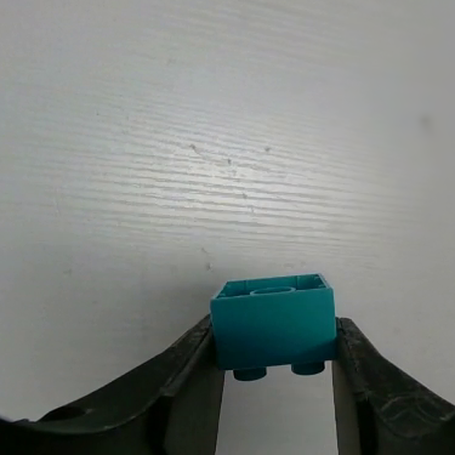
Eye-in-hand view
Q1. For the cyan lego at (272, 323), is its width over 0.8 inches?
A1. Yes.

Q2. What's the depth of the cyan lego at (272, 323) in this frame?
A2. 4.9 inches.

